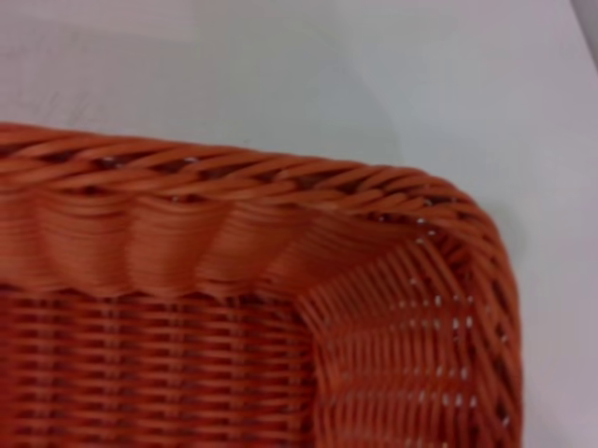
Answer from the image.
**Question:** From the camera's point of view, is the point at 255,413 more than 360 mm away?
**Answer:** No

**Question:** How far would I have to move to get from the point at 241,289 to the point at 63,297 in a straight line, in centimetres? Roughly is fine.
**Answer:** 7 cm

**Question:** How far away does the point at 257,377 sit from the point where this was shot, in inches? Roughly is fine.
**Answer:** 9 in

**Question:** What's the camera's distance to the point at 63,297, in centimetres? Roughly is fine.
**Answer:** 21 cm

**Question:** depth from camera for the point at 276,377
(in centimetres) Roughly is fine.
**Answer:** 23 cm

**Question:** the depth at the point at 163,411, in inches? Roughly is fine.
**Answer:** 9 in

